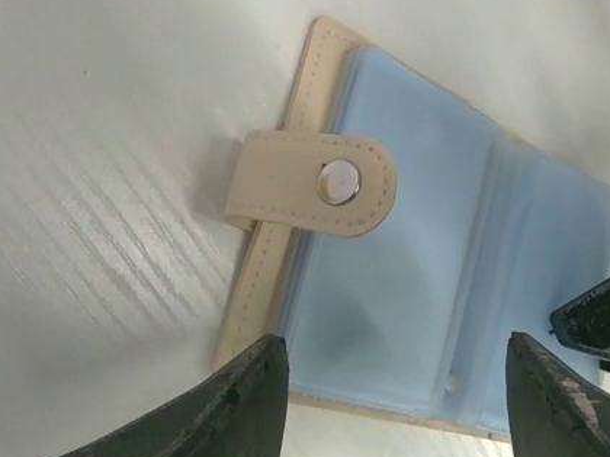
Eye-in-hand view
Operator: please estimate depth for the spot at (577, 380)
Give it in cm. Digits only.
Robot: 10.2
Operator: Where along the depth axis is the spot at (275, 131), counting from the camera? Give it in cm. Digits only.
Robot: 16.9
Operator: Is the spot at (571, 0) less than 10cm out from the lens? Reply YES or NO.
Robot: NO.
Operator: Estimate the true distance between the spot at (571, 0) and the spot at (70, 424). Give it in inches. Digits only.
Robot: 8.6
